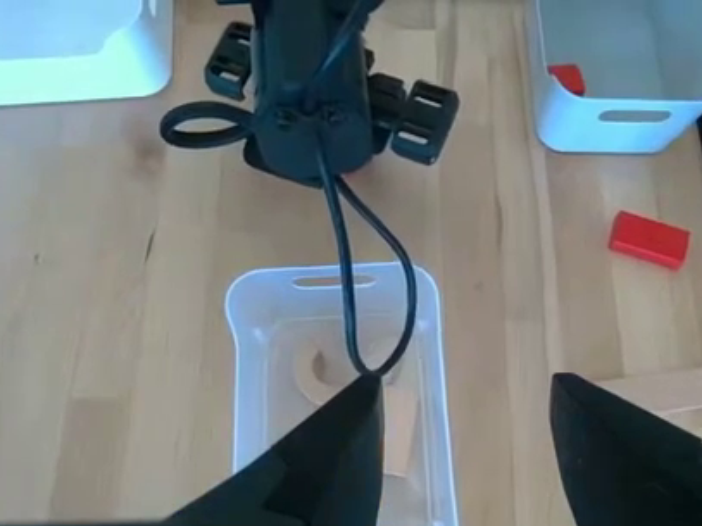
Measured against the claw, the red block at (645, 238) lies right.
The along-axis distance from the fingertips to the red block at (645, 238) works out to 14.2in.
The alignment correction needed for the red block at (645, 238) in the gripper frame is 7.0in right and 2.2in down.
